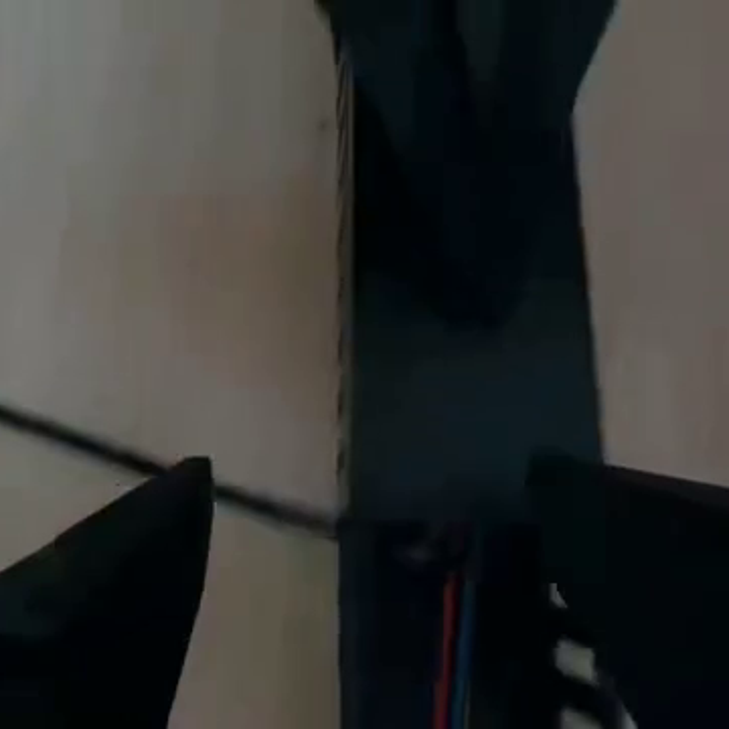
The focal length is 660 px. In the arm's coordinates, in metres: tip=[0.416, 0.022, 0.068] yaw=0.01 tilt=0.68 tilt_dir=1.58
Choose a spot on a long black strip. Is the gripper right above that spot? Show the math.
Long black strip: pixel (15, 418)
Spot straight below the gripper: (360, 525)
Gap right in the picture ≈ -0.095 m
Gap up in the picture ≈ 0.029 m
Picture right, in the arm's axes = (cos(yaw), sin(yaw)) = (cos(0.01), sin(0.01)) = (1.000, 0.010)
Picture up, in the arm's axes = (-sin(yaw), cos(yaw)) = (-0.010, 1.000)
Move = gap right × picture right + gap up × picture up = -0.095 × (1.000, 0.010) + 0.029 × (-0.010, 1.000) = (-0.095, 0.028) m
Target = tip + move = (0.416, 0.022) + (-0.095, 0.028) = (0.321, 0.050) m
Distance to move = √((-0.095)² + 0.028²) = 0.099 m
Lined up (within 0.02 m)? 0.099 ≥ 0.02, so no
